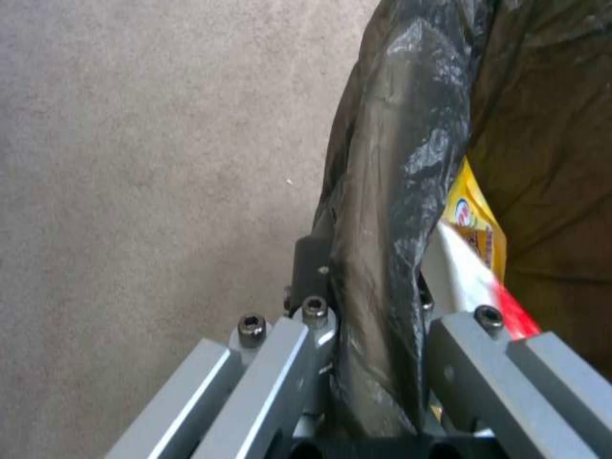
the point at (22, 241) camera range - 29.8 centimetres
depth of the point at (68, 101) - 34.3 centimetres
estimated depth of the point at (34, 429) - 25.6 centimetres
measured distance the point at (68, 101) to the point at (53, 240) - 12.3 centimetres
depth of the point at (442, 273) - 16.1 centimetres
the point at (62, 85) depth - 34.7 centimetres
3D distance between the point at (34, 429) and the point at (442, 273) - 32.4 centimetres
